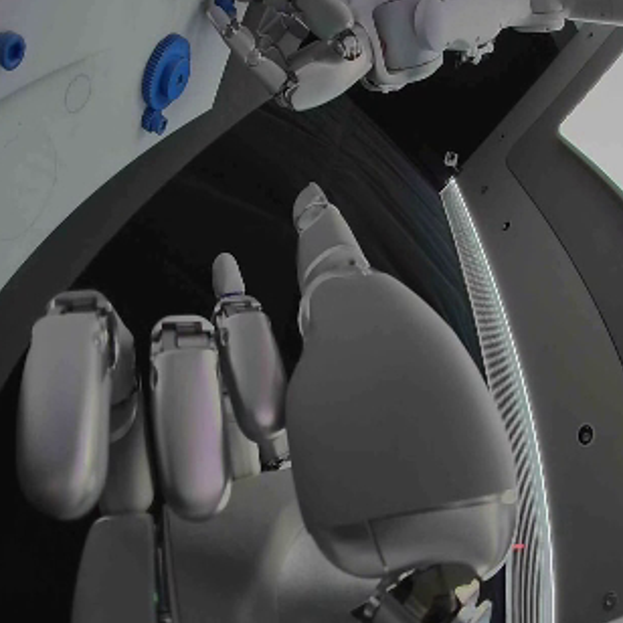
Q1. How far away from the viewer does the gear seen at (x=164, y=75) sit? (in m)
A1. Depth: 0.164 m.

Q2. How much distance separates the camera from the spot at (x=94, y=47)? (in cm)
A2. Estimated at 10.0 cm.

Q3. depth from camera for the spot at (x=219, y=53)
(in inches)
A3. The spot at (x=219, y=53) sits about 9.2 in away.

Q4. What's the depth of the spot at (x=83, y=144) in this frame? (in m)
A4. The spot at (x=83, y=144) sits about 0.136 m away.

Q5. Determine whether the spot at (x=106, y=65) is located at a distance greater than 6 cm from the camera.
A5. Yes

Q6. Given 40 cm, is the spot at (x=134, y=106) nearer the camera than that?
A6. Yes

